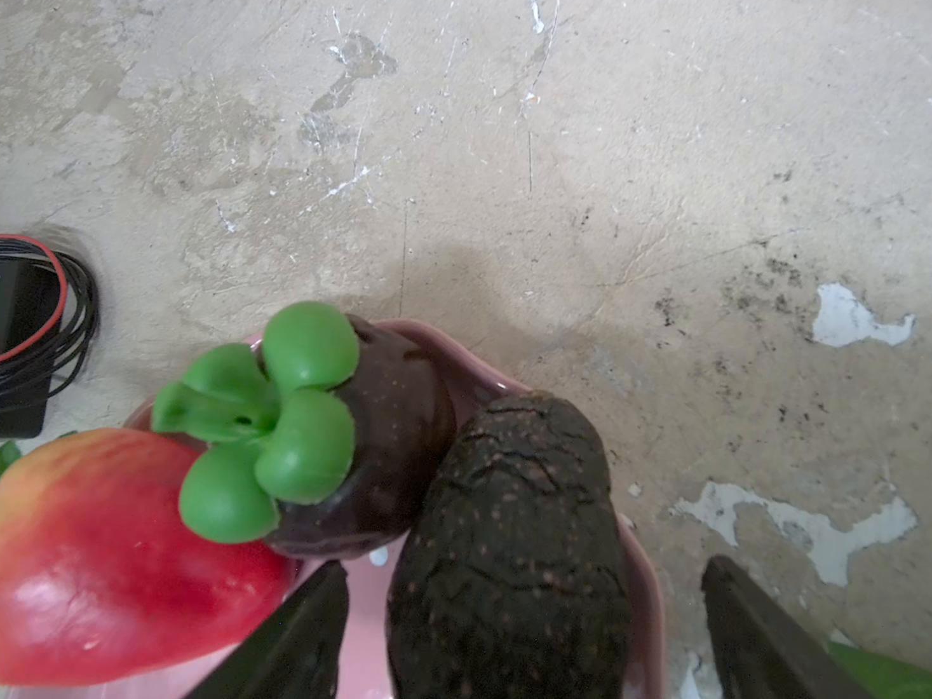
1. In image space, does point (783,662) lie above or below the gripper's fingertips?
In the image, point (783,662) is below the gripper's fingertips.
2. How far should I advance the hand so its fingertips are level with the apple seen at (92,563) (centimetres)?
Around 0.5 centimetres forward.
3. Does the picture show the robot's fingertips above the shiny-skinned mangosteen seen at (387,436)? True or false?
False.
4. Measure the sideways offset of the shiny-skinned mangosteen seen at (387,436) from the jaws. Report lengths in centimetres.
3.0 centimetres to the left.
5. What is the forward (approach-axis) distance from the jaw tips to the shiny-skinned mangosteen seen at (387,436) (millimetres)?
The shiny-skinned mangosteen seen at (387,436): 13 millimetres.
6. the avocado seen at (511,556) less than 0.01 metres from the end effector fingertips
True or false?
False
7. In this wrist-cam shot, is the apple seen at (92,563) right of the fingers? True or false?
False
